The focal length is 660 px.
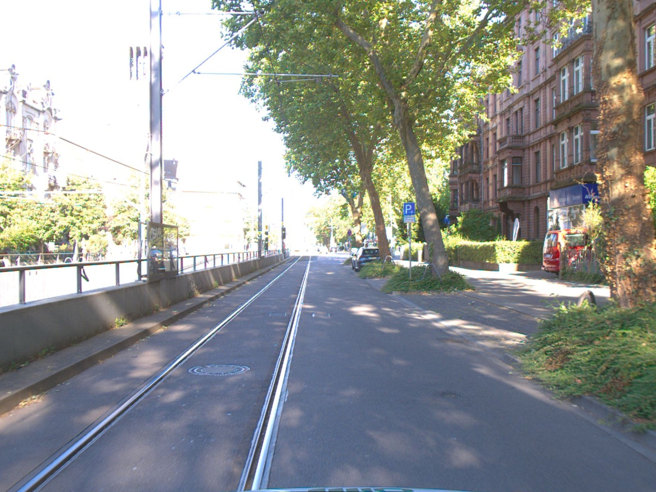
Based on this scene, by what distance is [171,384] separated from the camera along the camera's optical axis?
24.4ft

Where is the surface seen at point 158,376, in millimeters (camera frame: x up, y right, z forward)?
(-1487, -2024, 7926)

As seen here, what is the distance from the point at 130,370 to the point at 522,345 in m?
5.91

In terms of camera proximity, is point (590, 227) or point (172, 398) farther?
point (590, 227)

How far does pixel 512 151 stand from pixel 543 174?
15.3 feet

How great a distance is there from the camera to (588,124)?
118 feet

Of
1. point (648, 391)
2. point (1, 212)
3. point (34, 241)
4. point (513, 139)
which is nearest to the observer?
point (648, 391)

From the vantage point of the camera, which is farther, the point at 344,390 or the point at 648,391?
the point at 344,390

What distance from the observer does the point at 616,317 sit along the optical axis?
7.84 meters

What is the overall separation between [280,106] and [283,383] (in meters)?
31.2

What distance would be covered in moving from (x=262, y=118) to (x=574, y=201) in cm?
1872

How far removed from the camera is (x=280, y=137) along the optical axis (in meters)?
38.4

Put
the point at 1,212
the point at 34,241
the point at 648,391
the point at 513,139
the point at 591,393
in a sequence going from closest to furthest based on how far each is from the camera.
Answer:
the point at 648,391 < the point at 591,393 < the point at 1,212 < the point at 513,139 < the point at 34,241

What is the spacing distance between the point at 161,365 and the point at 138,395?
1.81 metres

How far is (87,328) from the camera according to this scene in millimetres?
9881

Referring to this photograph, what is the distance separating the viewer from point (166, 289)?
1532 centimetres

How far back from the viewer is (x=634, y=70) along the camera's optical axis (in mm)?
8164

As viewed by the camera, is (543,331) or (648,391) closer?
(648,391)

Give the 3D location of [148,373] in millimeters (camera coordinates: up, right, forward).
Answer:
(-1480, -2179, 8051)

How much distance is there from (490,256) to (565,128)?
866 centimetres

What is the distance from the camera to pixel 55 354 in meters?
8.38

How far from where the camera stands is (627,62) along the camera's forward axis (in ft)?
28.8

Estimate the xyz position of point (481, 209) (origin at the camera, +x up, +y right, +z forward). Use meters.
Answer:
(2.65, 11.75, 50.70)
